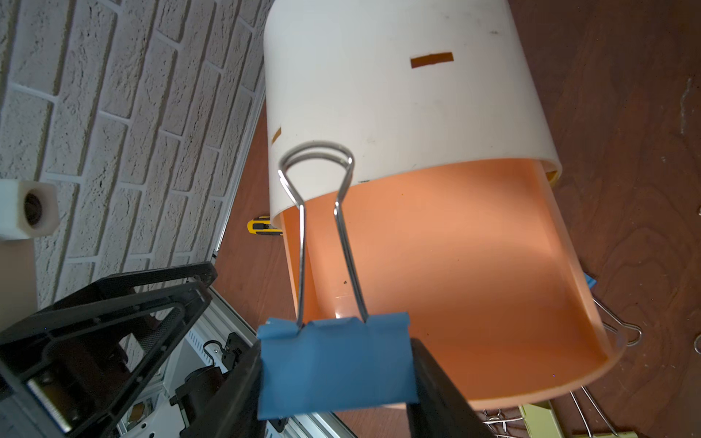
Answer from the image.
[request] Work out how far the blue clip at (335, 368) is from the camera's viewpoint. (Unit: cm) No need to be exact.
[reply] 8 centimeters.
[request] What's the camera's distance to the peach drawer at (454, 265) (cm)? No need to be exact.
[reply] 17 centimeters.
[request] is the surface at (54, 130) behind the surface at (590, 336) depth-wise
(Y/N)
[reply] Y.
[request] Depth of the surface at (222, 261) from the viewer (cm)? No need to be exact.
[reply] 58 centimeters.
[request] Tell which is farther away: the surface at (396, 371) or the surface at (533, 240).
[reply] The surface at (533, 240).
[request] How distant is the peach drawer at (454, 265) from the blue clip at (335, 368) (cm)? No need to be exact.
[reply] 13 centimeters.
